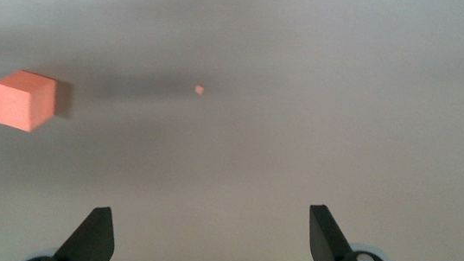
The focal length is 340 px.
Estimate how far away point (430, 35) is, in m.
0.443
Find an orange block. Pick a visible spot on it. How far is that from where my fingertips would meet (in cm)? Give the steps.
Where the fingertips would meet: pixel (211, 210), depth: about 16.4 cm
Orange block: pixel (22, 96), depth: about 47.3 cm
Forward = object depth - fingertip depth = 47.3 - 16.4 = 30.9 cm
Right of the fingertips: about -29.0 cm
Down from the fingertips: about -4.9 cm
Total distance = sqrt(forward^2 + right^2 + down^2) = sqrt(30.9^2 + (-29.0)^2 + (-4.9)^2) = 42.7 cm
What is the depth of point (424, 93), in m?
0.469
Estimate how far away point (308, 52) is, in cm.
47.0
